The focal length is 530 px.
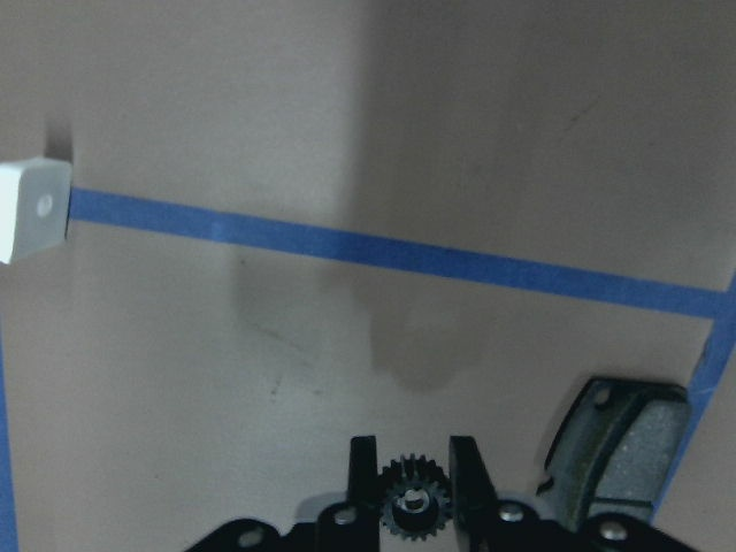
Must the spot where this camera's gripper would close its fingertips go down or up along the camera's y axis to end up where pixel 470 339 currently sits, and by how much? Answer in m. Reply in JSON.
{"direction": "up", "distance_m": 0.037}

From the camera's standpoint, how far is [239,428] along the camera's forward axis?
19.0cm

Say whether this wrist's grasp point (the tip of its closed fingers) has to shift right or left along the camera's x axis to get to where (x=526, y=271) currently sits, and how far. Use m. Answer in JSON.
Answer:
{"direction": "right", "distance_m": 0.038}

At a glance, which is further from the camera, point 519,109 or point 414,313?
point 414,313

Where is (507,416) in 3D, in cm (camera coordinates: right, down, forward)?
(4.9, 5.0, 19.1)

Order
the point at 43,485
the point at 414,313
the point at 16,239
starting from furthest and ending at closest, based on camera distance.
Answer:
the point at 43,485, the point at 414,313, the point at 16,239

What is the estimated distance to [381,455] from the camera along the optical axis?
0.196 metres

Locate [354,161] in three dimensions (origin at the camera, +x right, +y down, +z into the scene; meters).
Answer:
(-0.005, -0.035, 0.158)

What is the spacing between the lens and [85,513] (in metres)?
0.202

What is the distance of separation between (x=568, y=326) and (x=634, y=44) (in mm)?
88

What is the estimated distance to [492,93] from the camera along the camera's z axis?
15.3cm

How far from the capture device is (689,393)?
0.190 meters

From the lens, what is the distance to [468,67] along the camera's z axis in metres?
0.150

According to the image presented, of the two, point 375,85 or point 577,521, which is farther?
point 577,521

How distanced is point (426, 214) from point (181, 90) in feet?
0.259

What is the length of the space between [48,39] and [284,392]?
126 mm

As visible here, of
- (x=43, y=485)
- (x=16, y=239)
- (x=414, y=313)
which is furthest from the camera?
(x=43, y=485)

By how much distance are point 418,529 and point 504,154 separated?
11.2 cm

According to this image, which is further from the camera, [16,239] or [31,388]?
[31,388]

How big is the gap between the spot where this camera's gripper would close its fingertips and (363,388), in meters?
0.035

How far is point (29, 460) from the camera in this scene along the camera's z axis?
0.631ft

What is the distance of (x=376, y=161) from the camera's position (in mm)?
158

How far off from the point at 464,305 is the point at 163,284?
97mm

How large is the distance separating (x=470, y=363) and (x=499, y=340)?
0.013 metres

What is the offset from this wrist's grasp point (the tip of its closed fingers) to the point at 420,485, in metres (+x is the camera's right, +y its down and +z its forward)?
(0.002, 0.002, -0.008)

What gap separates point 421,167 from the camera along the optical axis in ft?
0.523

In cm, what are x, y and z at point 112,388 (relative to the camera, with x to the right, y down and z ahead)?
(-8.9, 3.8, 18.3)
